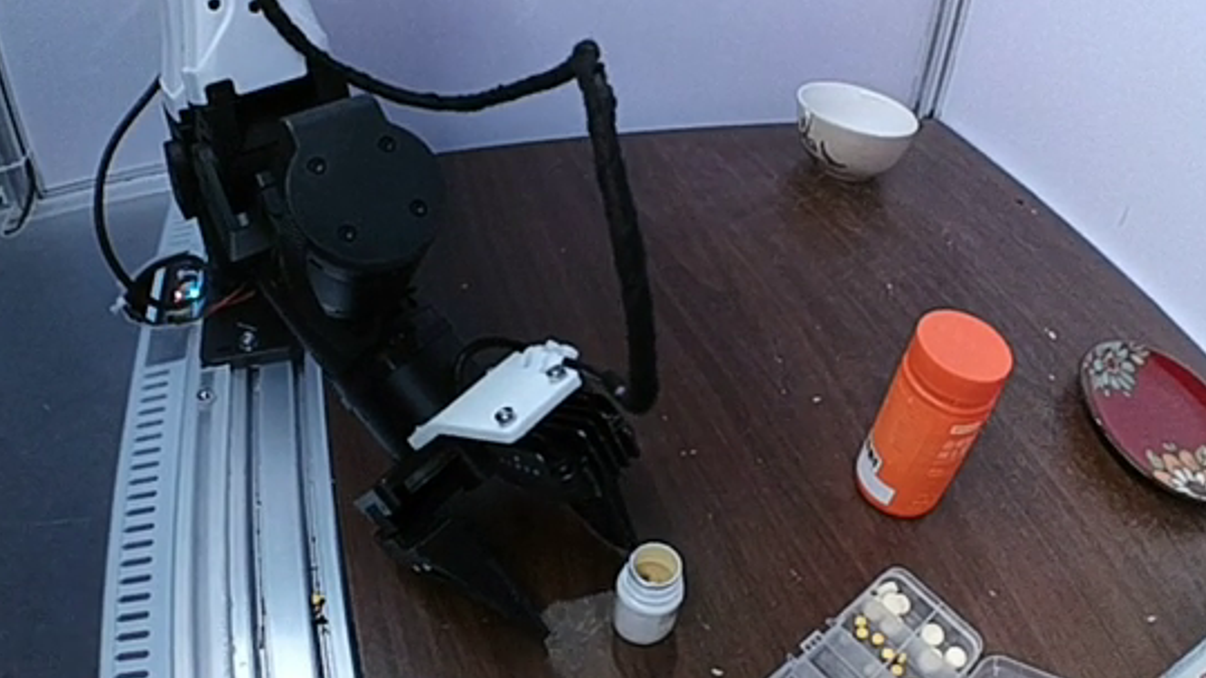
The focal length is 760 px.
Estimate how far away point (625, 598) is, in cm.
31.3
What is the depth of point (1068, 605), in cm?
33.8
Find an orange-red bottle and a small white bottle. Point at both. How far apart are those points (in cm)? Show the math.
Orange-red bottle: pixel (954, 372), depth ≈ 31.6 cm
Small white bottle: pixel (649, 582), depth ≈ 30.3 cm
Gap across the image ≈ 16.7 cm
Depth gap = 31.6 - 30.3 = 1.3 cm
Distance = √(gap across the image² + depth gap²) = √(16.7² + 1.3²) = 16.8 cm
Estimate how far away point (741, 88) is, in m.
0.77
